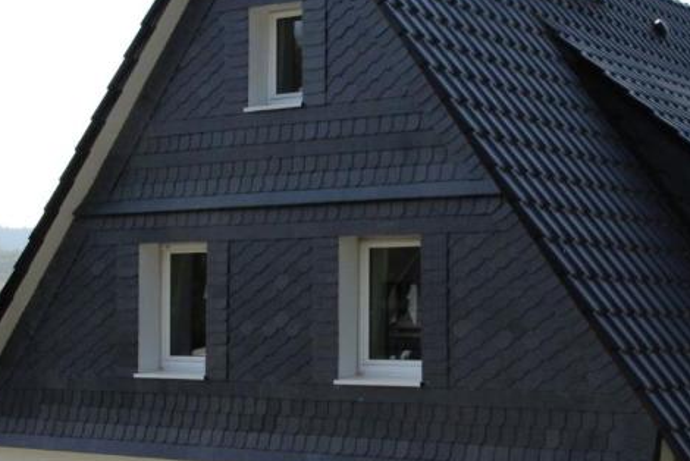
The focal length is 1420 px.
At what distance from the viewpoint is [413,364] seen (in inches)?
478

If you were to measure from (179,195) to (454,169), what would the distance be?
3115 mm

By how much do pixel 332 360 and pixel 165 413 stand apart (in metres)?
1.99

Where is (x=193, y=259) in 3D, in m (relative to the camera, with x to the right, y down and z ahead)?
(-1.49, 0.28, 14.07)

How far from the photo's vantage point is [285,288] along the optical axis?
1284cm

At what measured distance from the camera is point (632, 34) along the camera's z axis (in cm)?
1692

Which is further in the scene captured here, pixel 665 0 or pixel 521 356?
pixel 665 0

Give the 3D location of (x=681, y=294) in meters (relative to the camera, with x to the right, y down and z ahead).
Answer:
(2.91, 0.55, 12.16)

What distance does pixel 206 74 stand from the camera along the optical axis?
536 inches

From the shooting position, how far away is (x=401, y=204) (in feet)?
39.5

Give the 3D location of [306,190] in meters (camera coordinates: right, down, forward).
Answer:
(-0.34, -0.36, 12.72)

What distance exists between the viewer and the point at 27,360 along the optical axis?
14.7 meters

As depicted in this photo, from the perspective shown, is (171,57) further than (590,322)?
Yes

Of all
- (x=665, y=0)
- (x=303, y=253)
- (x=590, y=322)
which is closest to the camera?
(x=590, y=322)

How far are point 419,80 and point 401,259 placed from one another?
5.25 feet

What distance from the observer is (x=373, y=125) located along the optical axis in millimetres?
12330

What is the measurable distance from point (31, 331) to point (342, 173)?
4157 millimetres

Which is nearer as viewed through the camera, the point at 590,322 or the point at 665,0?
the point at 590,322

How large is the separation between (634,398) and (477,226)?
6.54 feet

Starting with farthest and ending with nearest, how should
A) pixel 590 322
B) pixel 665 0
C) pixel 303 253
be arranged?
pixel 665 0 > pixel 303 253 > pixel 590 322

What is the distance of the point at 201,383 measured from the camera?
13240mm

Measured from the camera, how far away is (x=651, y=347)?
433 inches

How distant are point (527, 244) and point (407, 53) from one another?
6.61ft
